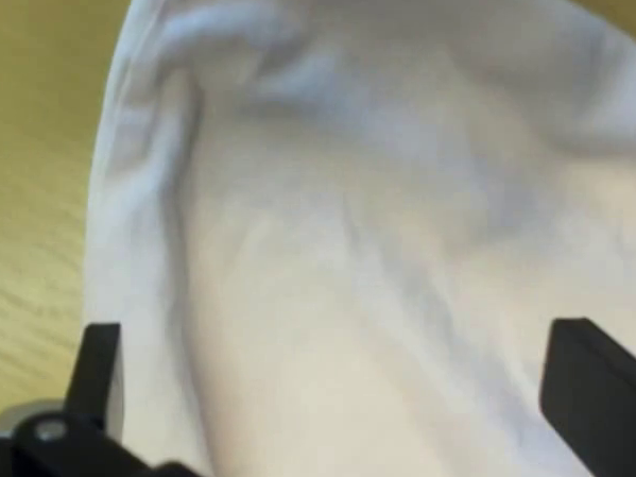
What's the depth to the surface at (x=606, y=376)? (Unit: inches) About 5.8 in
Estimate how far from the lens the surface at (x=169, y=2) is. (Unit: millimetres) About 185 mm
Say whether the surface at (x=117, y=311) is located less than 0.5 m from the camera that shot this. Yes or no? Yes
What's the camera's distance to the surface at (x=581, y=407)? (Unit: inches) About 6.1 in
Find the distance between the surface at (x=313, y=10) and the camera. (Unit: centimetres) About 19.6 cm
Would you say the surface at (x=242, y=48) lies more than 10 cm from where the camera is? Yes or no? Yes
